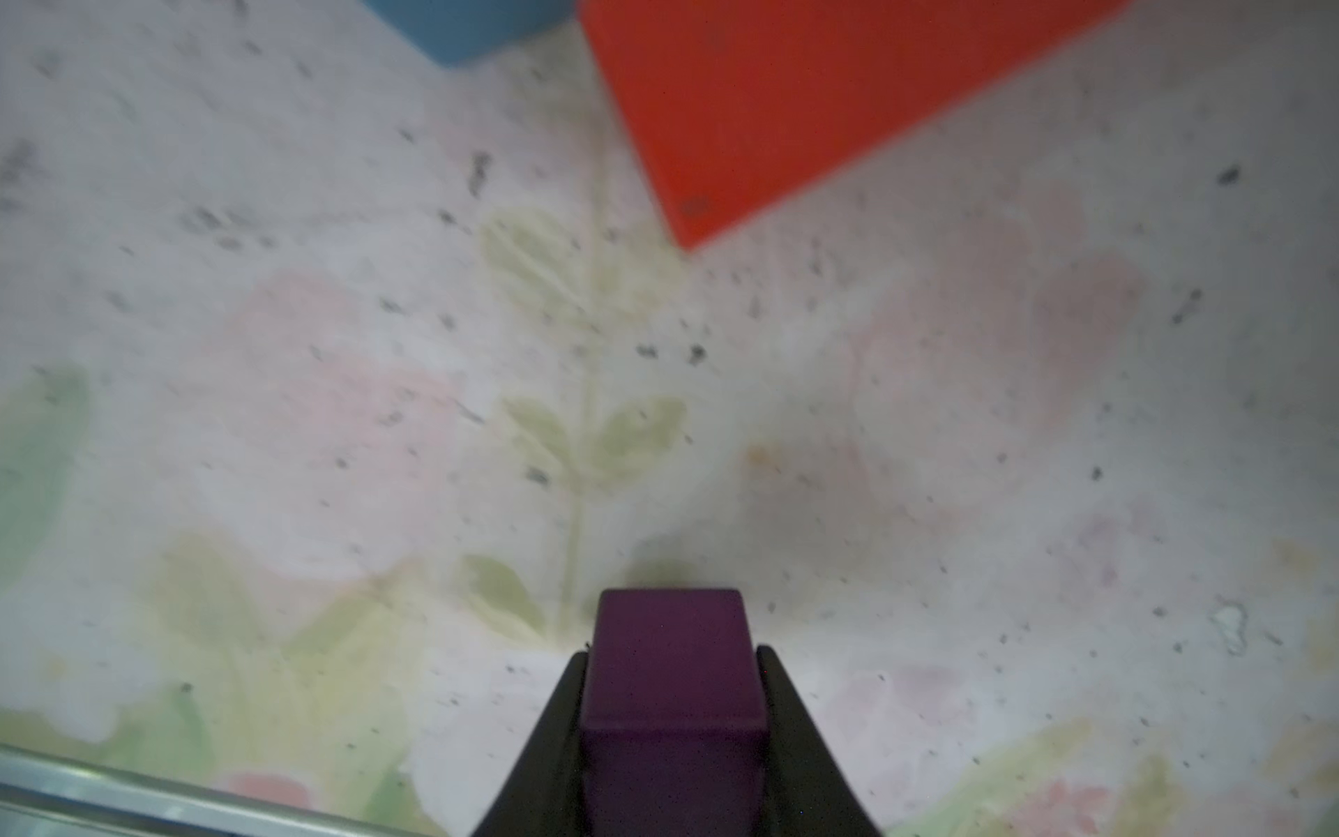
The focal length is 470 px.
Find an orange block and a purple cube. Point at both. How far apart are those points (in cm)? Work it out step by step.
Orange block: pixel (760, 91), depth ≈ 5.6 cm
Purple cube: pixel (671, 702), depth ≈ 7.6 cm
Difference across the image ≈ 8.0 cm
Depth difference = 7.6 − 5.6 = 2.0 cm
Total distance = √(difference across the image² + depth difference²) = √(8.0² + 2.0²) = 8.2 cm
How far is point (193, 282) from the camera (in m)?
0.088
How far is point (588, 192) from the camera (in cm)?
8.5
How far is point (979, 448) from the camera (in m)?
0.104
